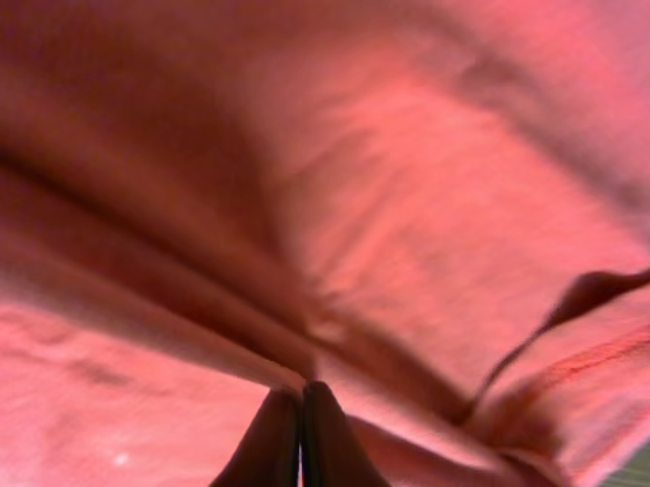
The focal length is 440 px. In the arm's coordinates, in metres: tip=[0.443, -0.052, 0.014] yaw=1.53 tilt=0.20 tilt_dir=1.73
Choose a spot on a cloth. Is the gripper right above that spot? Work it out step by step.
Cloth: at (222, 198)
Spot straight below the gripper: (286, 362)
Gap right in the image ≈ -0.013 m
Gap up in the image ≈ 0.042 m
Image right, in the arm's axes = (cos(yaw), sin(yaw)) = (cos(1.53), sin(1.53)) = (0.041, 0.999)
Image up, in the arm's axes = (-sin(yaw), cos(yaw)) = (-0.999, 0.041)
Move = gap right × image right + gap up × image up = -0.013 × (0.041, 0.999) + 0.042 × (-0.999, 0.041) = (-0.042, -0.011) m
Target = tip + move = (0.443, -0.052) + (-0.042, -0.011) = (0.401, -0.063) m
Length of the move = √((-0.042)² + (-0.011)²) = 0.043 m
Lined up (within 0.02 m)? 0.043 ≥ 0.02, so no
